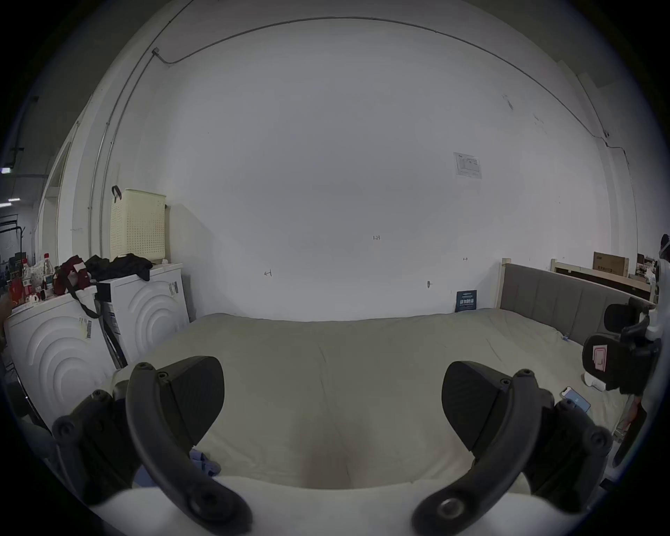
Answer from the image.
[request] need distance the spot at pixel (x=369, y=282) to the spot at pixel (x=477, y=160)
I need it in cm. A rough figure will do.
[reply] 114 cm
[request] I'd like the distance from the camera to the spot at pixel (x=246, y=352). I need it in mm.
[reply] 703 mm
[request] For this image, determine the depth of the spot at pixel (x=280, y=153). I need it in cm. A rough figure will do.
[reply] 102 cm
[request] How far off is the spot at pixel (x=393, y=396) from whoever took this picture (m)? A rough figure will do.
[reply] 0.48 m
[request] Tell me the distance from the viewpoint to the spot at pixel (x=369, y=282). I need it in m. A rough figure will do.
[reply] 1.12 m
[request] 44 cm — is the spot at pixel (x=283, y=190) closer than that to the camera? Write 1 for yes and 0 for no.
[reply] 0
